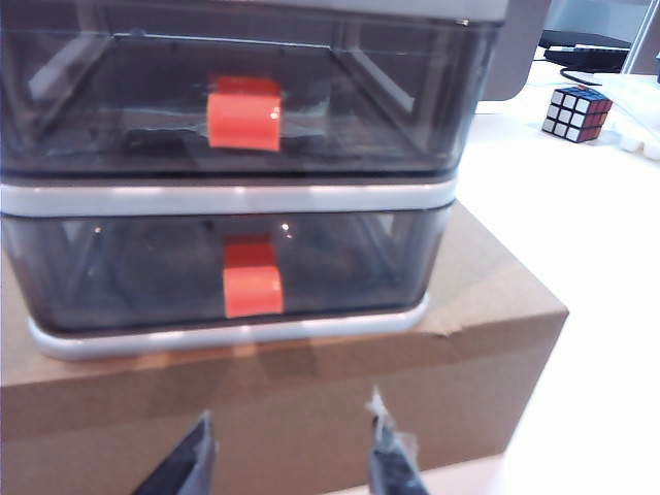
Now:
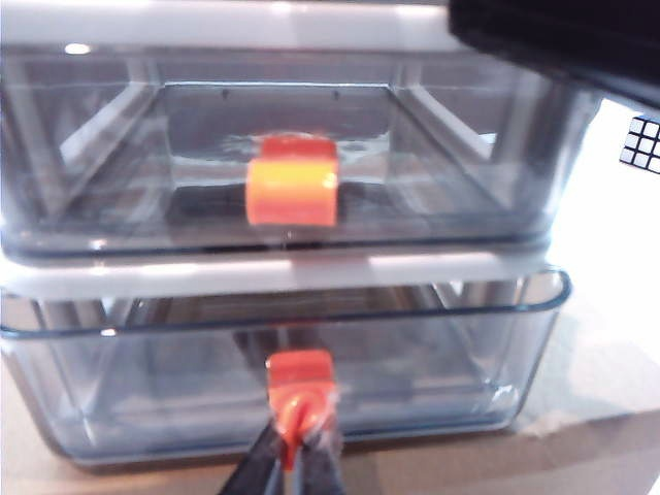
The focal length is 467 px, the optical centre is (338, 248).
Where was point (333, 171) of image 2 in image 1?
[278, 106]
